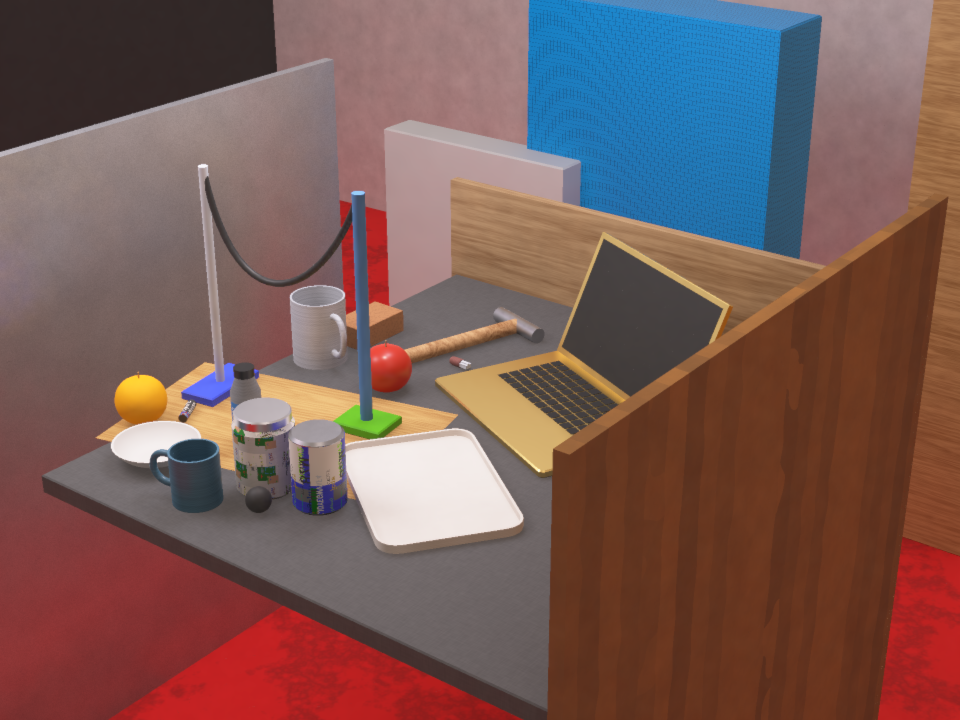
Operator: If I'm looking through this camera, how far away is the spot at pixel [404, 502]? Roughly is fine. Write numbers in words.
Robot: two hundred five centimetres
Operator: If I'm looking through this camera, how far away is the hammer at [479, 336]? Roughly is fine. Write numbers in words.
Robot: two hundred fifty-one centimetres
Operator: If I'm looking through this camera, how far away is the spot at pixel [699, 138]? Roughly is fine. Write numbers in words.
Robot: three hundred twenty-one centimetres
